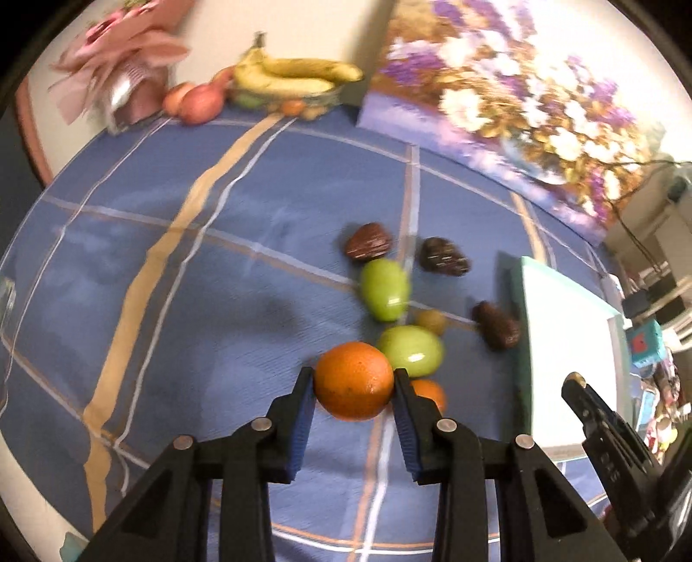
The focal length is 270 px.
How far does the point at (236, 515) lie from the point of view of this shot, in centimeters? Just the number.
3.9
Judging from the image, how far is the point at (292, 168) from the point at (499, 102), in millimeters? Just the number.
334
